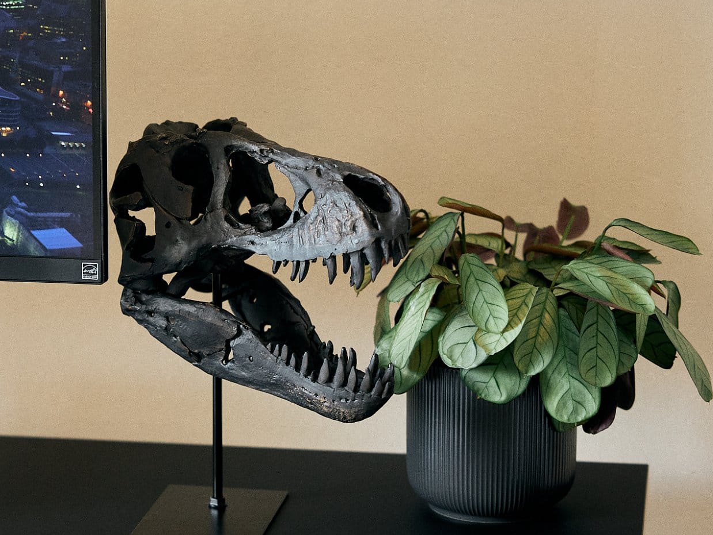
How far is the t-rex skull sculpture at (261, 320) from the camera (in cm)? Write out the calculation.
Opposite edges: (242, 122), (242, 385)
True span ≈ 23.2 cm
Span in the image = 385 - 122 = 263 px
Focal length ≈ 1130 px
Distance from the camera = focal length · true span / span in the image = 1130 · 23.2 / 263 = 99.7 cm
